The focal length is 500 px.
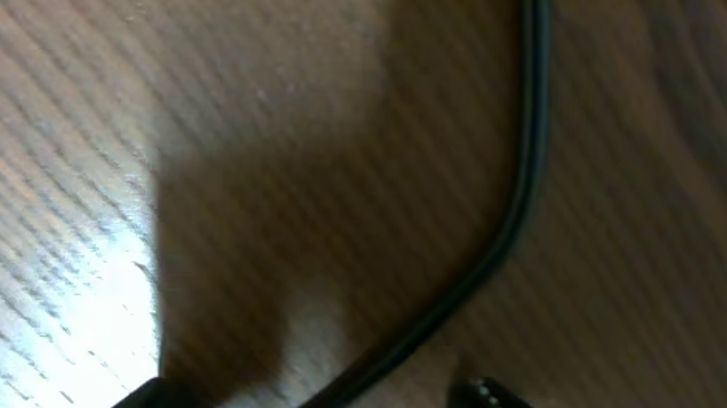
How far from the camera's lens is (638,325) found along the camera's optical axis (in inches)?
3.99

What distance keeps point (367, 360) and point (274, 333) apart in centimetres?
1.9

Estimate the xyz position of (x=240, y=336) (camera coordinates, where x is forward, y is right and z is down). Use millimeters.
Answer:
(92, -23, 25)

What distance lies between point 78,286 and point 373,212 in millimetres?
55

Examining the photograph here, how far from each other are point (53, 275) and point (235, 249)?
33 millimetres

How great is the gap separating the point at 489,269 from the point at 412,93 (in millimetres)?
35

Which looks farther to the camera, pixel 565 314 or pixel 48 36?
pixel 565 314

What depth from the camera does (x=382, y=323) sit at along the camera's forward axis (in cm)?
9.5

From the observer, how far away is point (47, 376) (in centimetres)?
8.8

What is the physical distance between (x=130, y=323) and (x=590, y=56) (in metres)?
0.094

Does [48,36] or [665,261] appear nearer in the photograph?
[48,36]

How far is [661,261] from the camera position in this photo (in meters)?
0.099

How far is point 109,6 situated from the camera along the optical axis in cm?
7.9

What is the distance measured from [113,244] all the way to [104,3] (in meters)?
0.040

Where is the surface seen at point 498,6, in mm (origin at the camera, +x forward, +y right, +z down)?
(86, 22, -32)

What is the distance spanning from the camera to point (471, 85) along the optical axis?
88 millimetres

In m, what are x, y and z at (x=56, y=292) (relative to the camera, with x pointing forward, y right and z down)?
(0.086, -0.056, 0.016)

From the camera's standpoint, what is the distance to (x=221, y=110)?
84mm

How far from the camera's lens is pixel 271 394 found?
0.095m

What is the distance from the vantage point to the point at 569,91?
0.298 ft
